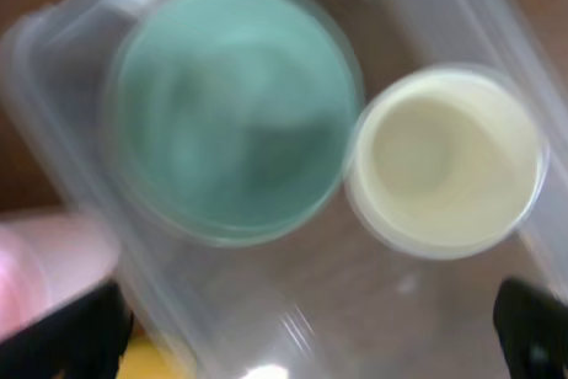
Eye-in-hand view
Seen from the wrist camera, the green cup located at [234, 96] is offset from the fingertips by 4.8 centimeters to the left.
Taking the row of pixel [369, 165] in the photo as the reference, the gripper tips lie below it.
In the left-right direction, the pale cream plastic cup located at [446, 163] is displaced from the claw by 8.3 centimeters to the right.
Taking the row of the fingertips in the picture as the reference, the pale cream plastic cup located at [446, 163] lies above it.
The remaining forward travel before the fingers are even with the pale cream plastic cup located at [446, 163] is 15.4 centimeters.
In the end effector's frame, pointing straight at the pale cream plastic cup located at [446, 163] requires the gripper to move down.
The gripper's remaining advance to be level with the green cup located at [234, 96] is 15.9 centimeters.
